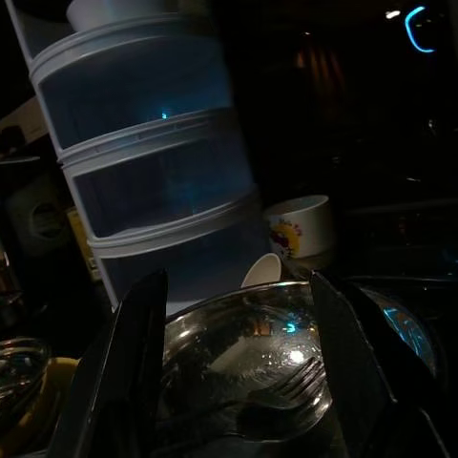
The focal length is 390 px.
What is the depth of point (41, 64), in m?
0.416
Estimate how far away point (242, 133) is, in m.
0.530
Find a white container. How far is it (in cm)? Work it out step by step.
Location: (105, 80)
Edges: (40, 102), (219, 50)
Size in pixels = √((219 − 40)² + (102 − 50)²) = 186 px
True size ≈ 22.2 cm
Distance = focal length × true size / size in pixels = 390 × 22.2 / 186 = 46.5 cm
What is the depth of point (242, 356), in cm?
23.2
